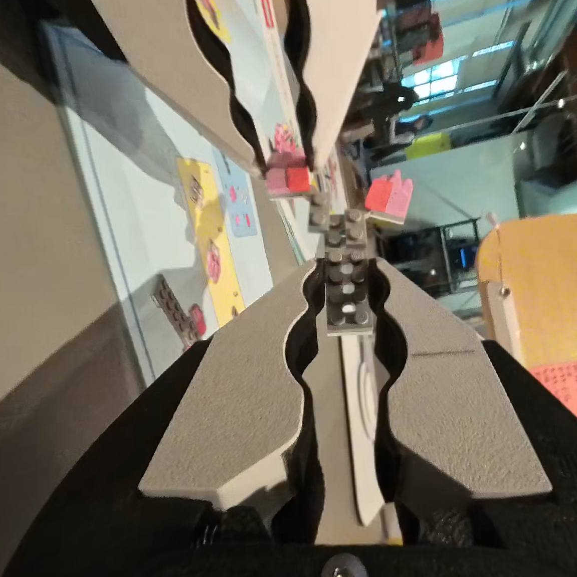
What distance separates the grey assembly seen at (349,300) from the surface at (178,172) in m? Just the number.
Answer: 0.095
Would you say the surface at (178,172) or the grey assembly seen at (349,300) is farther from the camera?
Answer: surface at (178,172)
Let me know the depth of the surface at (423,1). Measure in m. Just the number.
Answer: 3.853
Is the surface at (379,406) further back in the scene than the surface at (262,187)?
Answer: No.
How far from the camera would you say the surface at (551,327) is in m? Just the number.
Answer: 0.380
How far into the scene is the surface at (334,4), counting from the camera in m? Just the number.
Answer: 0.102
